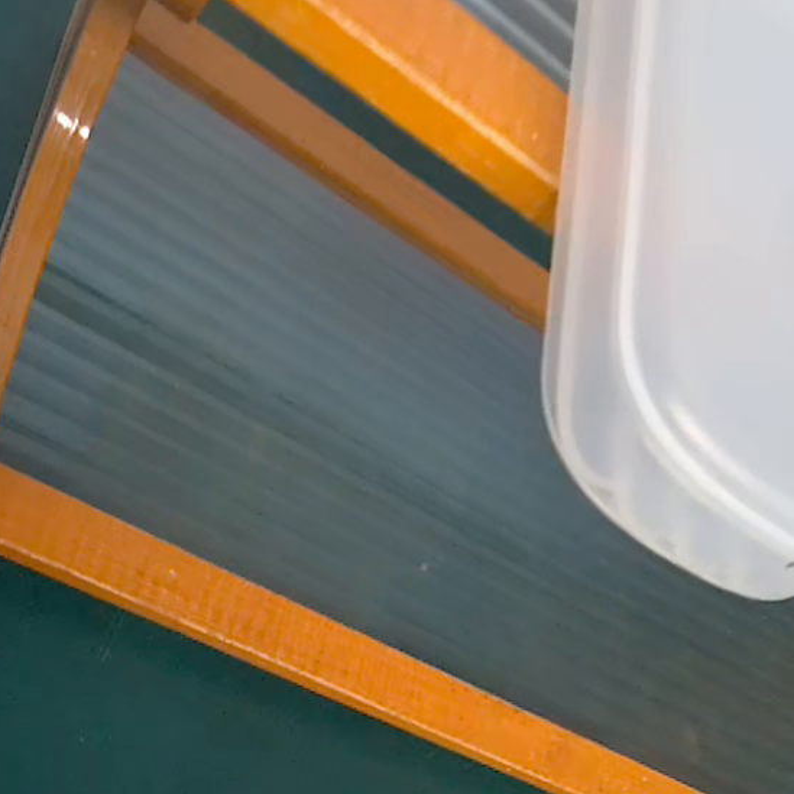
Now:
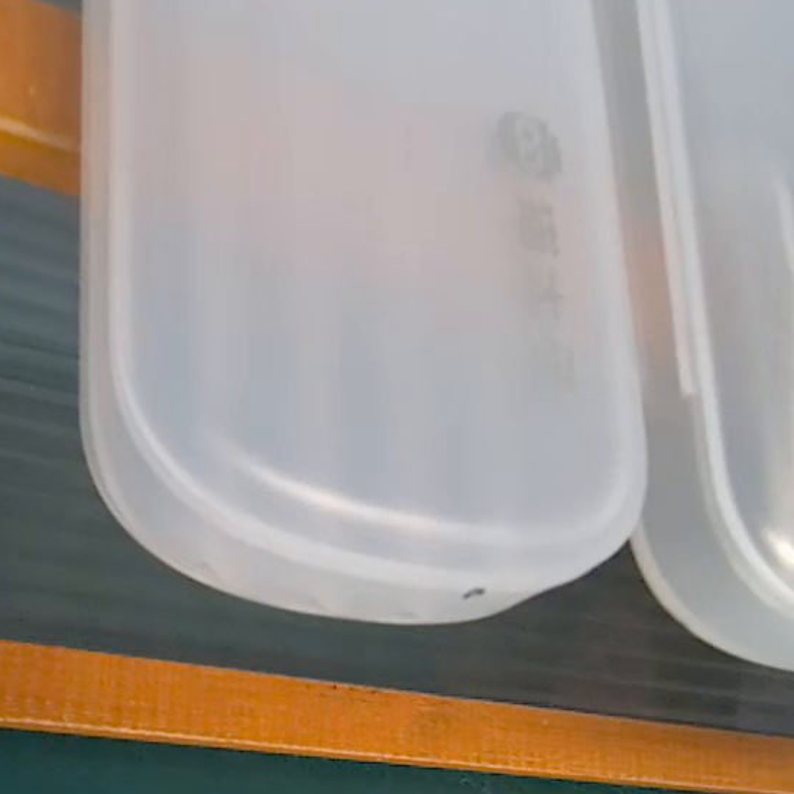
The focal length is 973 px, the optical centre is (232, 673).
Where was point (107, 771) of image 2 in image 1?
[282, 716]
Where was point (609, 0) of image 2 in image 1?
out of view
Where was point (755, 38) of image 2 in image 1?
out of view
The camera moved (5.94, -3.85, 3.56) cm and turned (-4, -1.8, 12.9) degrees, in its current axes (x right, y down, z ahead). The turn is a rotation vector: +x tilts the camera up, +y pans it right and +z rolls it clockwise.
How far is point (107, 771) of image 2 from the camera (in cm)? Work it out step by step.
Match in image 1: (282, 716)
Lens distortion: small
Without the rotation = (282, 716) rotated by (4, 1.8, -12.9) degrees = (313, 633)
Disparity in x = 313 - 107 = 206 px
Pixels from centre = 313 - 232 = 81 px
Depth = (focal length * move right - pixels from centre * move ahead) / disparity = (973 * 5.94 - 81 * 3.56) / 206 = (5779.62 - 288.36) / 206 = 5491.26 / 206 = 26.7 cm
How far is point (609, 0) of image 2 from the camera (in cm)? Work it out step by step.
Match in image 1: out of view, so can't triangulate
Depth by eye: about 14.3 cm
